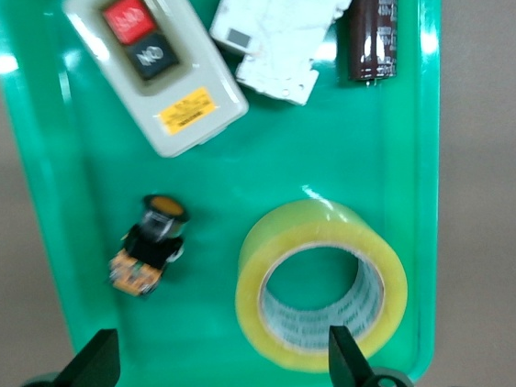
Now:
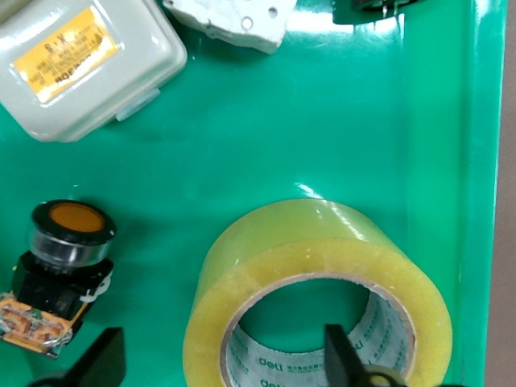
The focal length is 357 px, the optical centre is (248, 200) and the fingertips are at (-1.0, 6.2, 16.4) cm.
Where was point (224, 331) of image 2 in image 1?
[262, 279]
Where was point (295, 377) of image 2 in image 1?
[304, 323]
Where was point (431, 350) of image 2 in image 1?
[394, 297]
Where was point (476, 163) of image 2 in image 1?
[424, 179]
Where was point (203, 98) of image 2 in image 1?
[251, 131]
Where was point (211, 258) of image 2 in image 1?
[251, 235]
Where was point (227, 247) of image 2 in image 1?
[263, 227]
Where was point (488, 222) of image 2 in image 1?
[433, 216]
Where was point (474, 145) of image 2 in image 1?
[422, 167]
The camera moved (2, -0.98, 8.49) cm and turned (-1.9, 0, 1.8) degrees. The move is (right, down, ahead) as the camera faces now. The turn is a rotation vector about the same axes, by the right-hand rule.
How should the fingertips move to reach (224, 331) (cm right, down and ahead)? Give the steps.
Same point in image 1: (262, 279)
Lens distortion: small
With the camera's turn undone = (262, 279) rotated by (1.9, 0, -1.8) degrees = (264, 266)
Shift in y = 266 − 331 = -65 px
Pixels from centre = 266 − 200 = 66 px
Depth = (focal length × move down − pixels from centre × move ahead) / shift = (357 × (-0.98) − 66 × 8.49) / (-65) = (-349.86 − 560.34) / (-65) = -910.2 / (-65) = 14.0 cm
Right of the camera = (x − centre x) × depth / focal length = (224 − 248) × 14.0 / 357 = -0.9 cm
Down from the camera = (y − centre y) × depth / focal length = (331 − 200) × 14.0 / 357 = 5.1 cm
From the fingertips = (right, down, depth) − fingertips = (-0.9, 5.1, 14.0) − (-1.0, 6.2, 16.4) = (0.1, -1.1, -2.4) cm
If I closed now, would that point be between the fingertips? maybe
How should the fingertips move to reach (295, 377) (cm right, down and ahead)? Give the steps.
Same point in image 1: (304, 323)
Lens distortion: small
With the camera's turn undone = (304, 323) rotated by (1.9, 0, -1.8) degrees = (307, 308)
Shift in y = 308 − 377 = -69 px
Pixels from centre = 308 − 200 = 108 px
Depth = (focal length × move down − pixels from centre × move ahead) / shift = (357 × (-0.98) − 108 × 8.49) / (-69) = (-349.86 − 916.92) / (-69) = -1266.78 / (-69) = 18.4 cm
Right of the camera = (x − centre x) × depth / focal length = (295 − 248) × 18.4 / 357 = 2.4 cm
Down from the camera = (y − centre y) × depth / focal length = (377 − 200) × 18.4 / 357 = 9.1 cm
From the fingertips = (right, down, depth) − fingertips = (2.4, 9.1, 18.4) − (-1.0, 6.2, 16.4) = (3.4, 2.9, 2.0) cm
If I closed now, would that point be between the fingertips? no
